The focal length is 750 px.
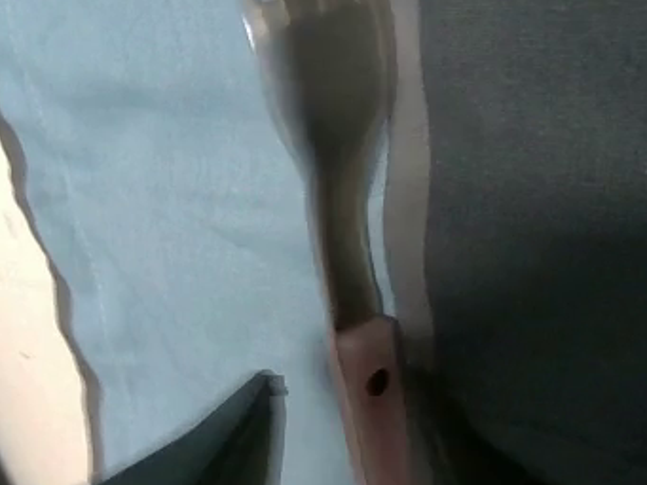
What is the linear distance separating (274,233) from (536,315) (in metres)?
0.058

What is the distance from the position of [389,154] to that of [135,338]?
104 mm

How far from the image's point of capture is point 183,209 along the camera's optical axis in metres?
0.171

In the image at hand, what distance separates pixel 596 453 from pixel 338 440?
0.062 meters

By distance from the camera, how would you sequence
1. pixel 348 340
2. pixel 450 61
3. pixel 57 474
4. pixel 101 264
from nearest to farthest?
pixel 450 61
pixel 348 340
pixel 101 264
pixel 57 474

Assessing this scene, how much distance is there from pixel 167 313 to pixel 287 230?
0.172 feet

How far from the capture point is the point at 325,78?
121 mm

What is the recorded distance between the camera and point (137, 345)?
20.4 centimetres

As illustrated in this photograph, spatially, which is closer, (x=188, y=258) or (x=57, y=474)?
(x=188, y=258)

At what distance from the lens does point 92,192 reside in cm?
19.0

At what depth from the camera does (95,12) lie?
0.535 feet

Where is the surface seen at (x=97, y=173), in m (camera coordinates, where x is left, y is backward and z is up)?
(0.054, -0.185, 0.016)

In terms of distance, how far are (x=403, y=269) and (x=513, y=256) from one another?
0.023 meters

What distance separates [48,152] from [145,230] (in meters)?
0.036

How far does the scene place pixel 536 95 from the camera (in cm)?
11.2

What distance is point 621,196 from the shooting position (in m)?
0.109

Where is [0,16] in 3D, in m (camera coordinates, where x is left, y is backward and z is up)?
(0.076, -0.185, 0.053)

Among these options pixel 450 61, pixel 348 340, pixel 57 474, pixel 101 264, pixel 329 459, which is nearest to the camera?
pixel 450 61

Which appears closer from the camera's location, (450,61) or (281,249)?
(450,61)

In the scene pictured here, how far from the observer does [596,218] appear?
112 millimetres

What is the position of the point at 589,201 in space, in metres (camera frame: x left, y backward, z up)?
(-0.041, -0.112, 0.006)

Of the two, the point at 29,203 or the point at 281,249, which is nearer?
the point at 281,249

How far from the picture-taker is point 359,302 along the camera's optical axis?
0.141 metres
